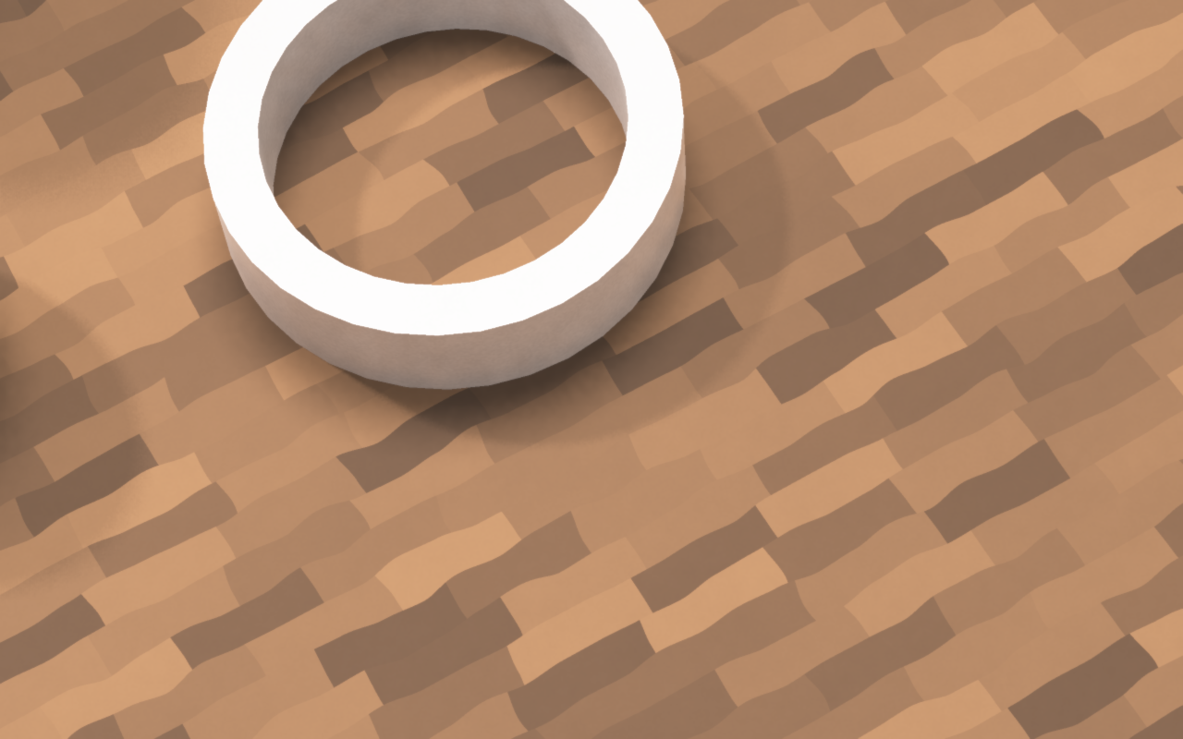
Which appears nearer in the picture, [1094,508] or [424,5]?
[1094,508]

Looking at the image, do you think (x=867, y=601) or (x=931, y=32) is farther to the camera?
(x=931, y=32)

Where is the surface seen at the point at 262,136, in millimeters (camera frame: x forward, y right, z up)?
(672, -68, 48)

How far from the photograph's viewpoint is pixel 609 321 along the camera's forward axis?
0.67 meters

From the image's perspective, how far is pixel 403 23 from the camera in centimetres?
69.8

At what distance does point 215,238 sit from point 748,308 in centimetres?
11.3

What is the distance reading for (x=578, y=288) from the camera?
0.65 meters

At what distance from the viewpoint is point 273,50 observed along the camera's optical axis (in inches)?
26.54

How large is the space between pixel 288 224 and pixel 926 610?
14.9cm

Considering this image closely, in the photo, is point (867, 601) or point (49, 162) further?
point (49, 162)

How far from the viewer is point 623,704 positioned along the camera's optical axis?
2.070 feet

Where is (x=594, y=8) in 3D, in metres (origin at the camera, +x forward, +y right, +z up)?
(0.675, 0.001, 0.075)

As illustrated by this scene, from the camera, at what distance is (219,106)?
669mm

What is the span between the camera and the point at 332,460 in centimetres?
65.8

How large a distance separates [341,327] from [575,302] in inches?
1.84

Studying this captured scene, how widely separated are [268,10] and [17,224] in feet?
0.23

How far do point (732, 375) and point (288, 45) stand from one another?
115 millimetres

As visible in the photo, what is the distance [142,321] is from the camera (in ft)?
2.21

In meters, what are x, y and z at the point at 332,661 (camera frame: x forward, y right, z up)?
(0.638, -0.051, -0.057)

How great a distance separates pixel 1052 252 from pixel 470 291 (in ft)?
0.40

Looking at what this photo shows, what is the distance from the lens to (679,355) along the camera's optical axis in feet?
2.18
